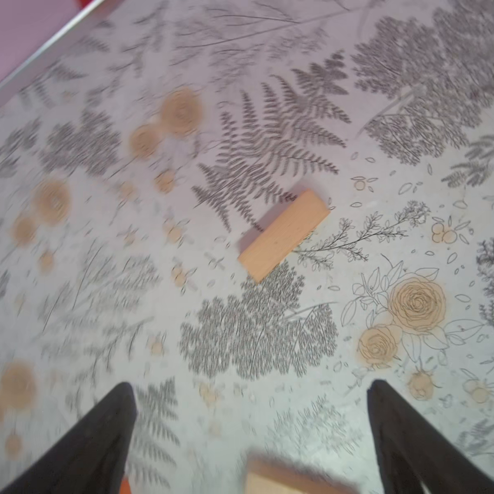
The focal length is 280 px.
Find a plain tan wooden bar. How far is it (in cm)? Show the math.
Location: (305, 213)
Endpoints: (247, 271), (320, 198)
Apparent size = sqrt((320 - 247)**2 + (271 - 198)**2) = 103 px
Actual size ~ 7.4 cm
Depth = focal length * actual size / apparent size = 280 * 7.4 / 103 = 20.1 cm
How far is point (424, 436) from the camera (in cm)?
6.9
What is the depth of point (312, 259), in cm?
22.0
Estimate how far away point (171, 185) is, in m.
0.242
